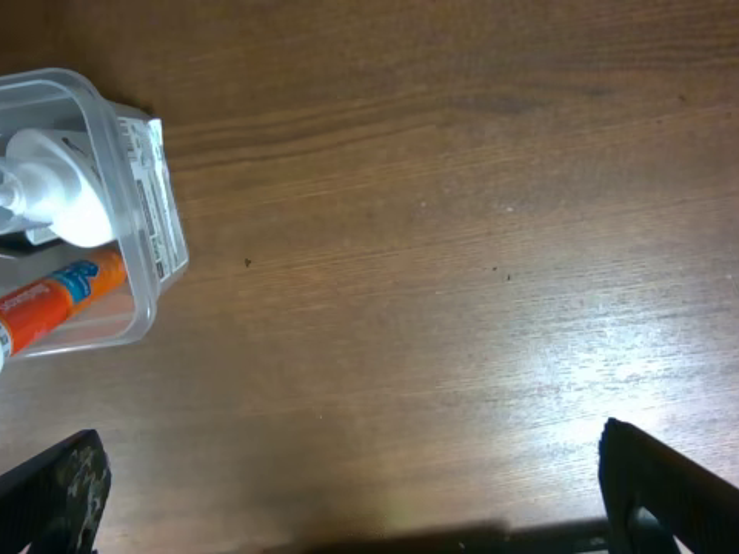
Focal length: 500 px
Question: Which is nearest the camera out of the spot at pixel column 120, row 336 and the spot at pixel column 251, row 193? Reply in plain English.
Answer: The spot at pixel column 120, row 336.

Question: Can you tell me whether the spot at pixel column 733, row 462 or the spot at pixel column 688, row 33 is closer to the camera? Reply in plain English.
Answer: The spot at pixel column 688, row 33 sits closer.

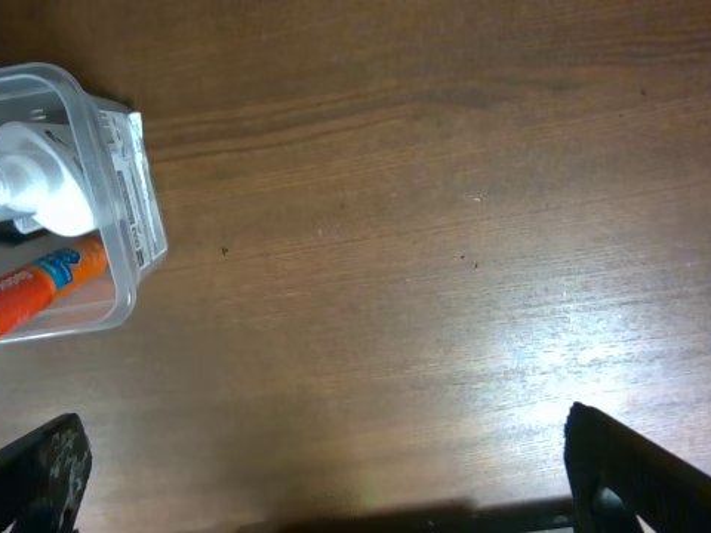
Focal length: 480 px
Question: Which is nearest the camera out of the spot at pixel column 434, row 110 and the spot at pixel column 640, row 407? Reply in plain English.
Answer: The spot at pixel column 434, row 110.

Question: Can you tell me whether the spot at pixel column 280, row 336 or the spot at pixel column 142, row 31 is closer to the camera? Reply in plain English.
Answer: The spot at pixel column 142, row 31 sits closer.

